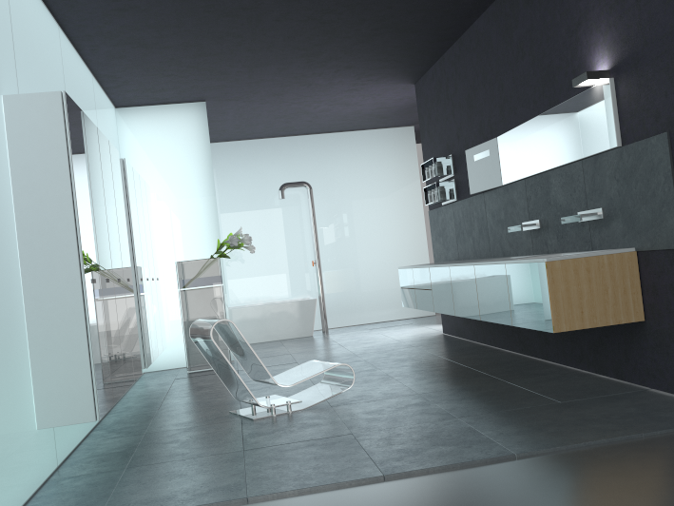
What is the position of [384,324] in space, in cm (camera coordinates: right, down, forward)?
(89, 134, 1572)

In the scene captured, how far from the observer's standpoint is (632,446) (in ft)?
15.6

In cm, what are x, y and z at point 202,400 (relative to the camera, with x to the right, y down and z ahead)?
(-135, 149, 864)

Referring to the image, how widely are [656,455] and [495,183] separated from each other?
5.08 m

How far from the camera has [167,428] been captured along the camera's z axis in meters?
7.23

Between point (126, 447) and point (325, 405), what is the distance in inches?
67.6

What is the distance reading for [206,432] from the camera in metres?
6.82

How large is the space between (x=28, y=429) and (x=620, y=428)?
3714 millimetres

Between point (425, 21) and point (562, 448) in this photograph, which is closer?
point (562, 448)

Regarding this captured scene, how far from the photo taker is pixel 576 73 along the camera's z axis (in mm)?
6981

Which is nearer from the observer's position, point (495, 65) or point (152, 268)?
point (495, 65)

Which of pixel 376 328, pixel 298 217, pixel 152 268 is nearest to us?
pixel 152 268

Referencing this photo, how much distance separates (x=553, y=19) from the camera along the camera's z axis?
7.33 m

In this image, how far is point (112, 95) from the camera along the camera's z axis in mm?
11401

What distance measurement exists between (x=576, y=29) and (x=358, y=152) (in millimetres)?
9680

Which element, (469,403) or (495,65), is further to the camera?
(495,65)

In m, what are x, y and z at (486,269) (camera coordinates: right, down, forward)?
(1.36, 0.15, 7.64)

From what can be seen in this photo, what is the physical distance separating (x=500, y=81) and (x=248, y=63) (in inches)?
127

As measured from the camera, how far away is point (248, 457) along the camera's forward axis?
225 inches

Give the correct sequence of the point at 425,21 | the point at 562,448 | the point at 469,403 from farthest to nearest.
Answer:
the point at 425,21
the point at 469,403
the point at 562,448

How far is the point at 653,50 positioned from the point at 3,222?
175 inches

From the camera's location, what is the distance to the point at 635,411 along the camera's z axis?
221 inches

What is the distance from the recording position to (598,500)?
153 inches
